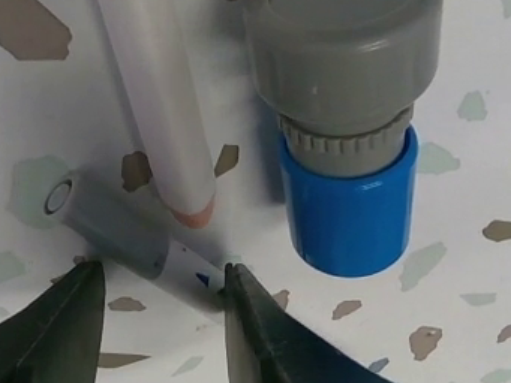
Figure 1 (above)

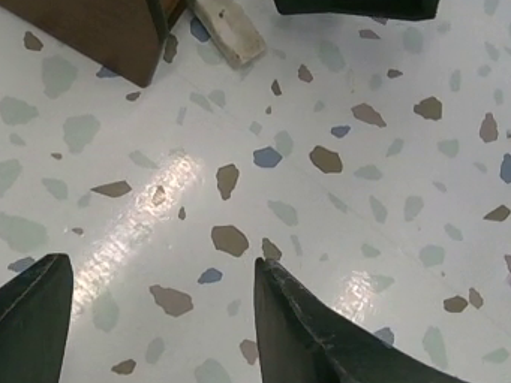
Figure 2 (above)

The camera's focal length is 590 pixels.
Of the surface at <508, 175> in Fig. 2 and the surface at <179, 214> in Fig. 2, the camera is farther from the surface at <508, 175> in Fig. 2.
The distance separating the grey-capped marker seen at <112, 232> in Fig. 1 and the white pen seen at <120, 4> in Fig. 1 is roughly 2.0 inches.
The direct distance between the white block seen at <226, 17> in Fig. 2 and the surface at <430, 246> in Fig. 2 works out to 6.4 inches.
